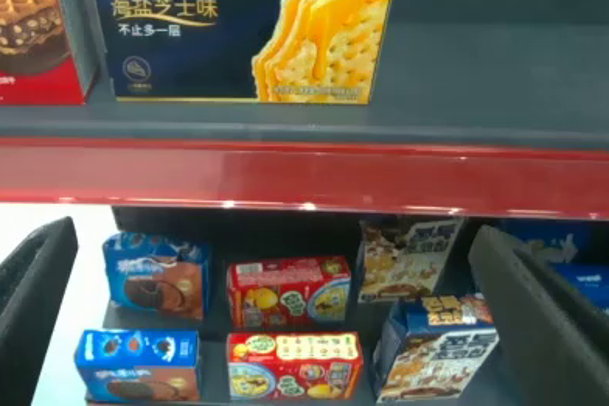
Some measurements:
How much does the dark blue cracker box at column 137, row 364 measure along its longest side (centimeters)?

13.1

